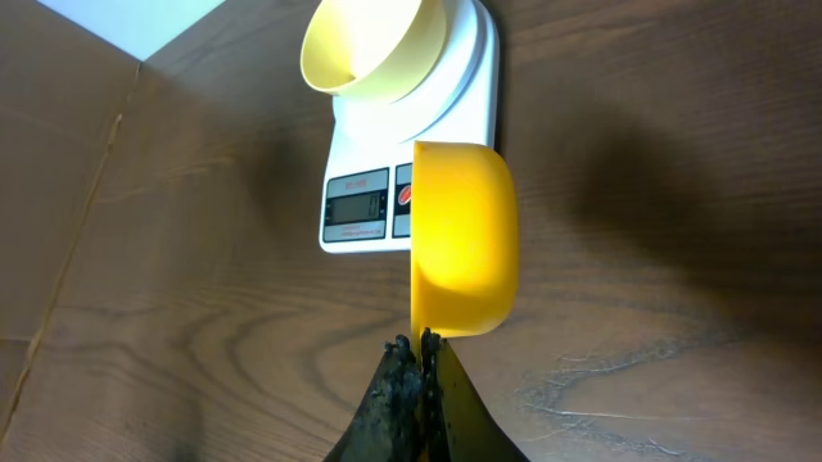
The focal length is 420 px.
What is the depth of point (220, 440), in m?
0.368
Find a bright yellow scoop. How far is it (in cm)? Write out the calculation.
Position in the image: (464, 204)
Opposite edges: (464, 144), (464, 335)
Size in pixels = 335 − 144 = 191 px
Actual size ≈ 5.5 cm
Distance from the camera = focal length × actual size ÷ size in pixels = 420 × 5.5 ÷ 191 = 12.1 cm
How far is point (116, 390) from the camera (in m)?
0.508
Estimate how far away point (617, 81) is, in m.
0.256
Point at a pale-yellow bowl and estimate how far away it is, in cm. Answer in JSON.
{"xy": [373, 42], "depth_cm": 33.8}
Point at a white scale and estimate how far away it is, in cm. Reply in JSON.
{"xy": [446, 111], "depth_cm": 29.7}
